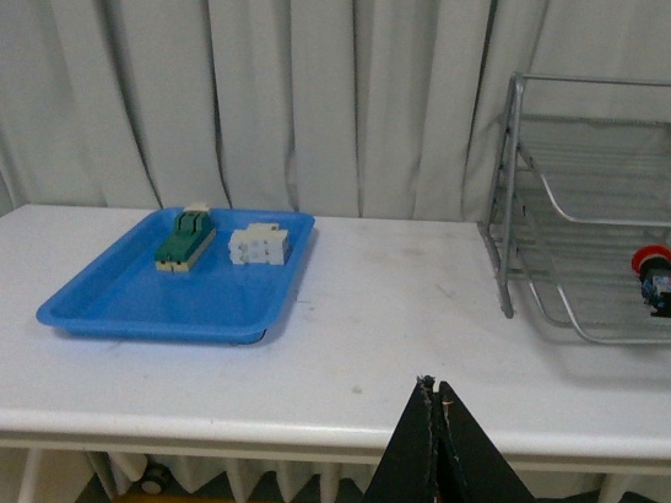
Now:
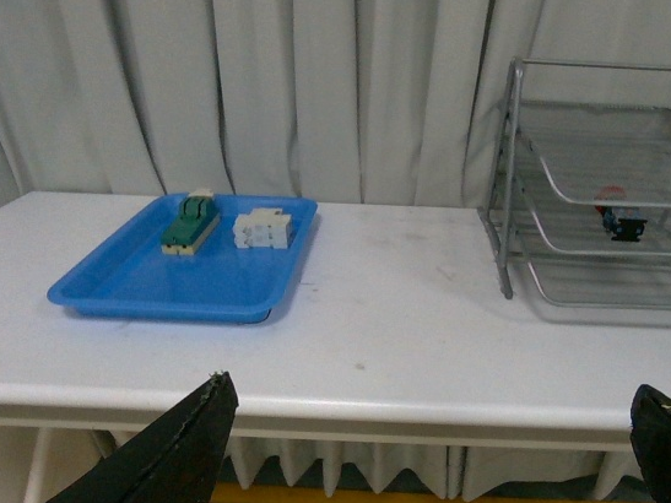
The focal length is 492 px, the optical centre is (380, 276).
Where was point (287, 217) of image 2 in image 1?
[284, 233]
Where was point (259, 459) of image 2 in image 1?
[255, 475]
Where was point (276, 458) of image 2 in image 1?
[273, 473]
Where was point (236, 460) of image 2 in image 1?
[231, 476]
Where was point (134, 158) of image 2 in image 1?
[129, 172]
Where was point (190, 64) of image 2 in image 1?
[186, 77]
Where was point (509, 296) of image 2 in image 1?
[510, 315]
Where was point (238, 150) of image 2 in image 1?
[235, 163]
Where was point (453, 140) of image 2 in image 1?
[452, 154]
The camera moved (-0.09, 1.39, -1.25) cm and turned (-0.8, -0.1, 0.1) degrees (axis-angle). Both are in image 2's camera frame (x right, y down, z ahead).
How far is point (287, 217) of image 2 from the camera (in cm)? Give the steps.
Match in image 1: (284, 233)
Lens distortion: small
Corrected for the turn = (284, 233) rotated by (0.8, 0.1, -0.1) degrees = (285, 226)
Disparity in y = 226 − 217 = 9 px, too small to triangulate
Depth by eye ≈ 69.3 cm
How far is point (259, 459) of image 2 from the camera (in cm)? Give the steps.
Match in image 1: (255, 475)
Lens distortion: small
Corrected for the turn = (255, 475) rotated by (0.8, 0.1, -0.1) degrees = (257, 467)
Disparity in y = 467 − 459 = 8 px, too small to triangulate
Depth by eye ≈ 117.4 cm
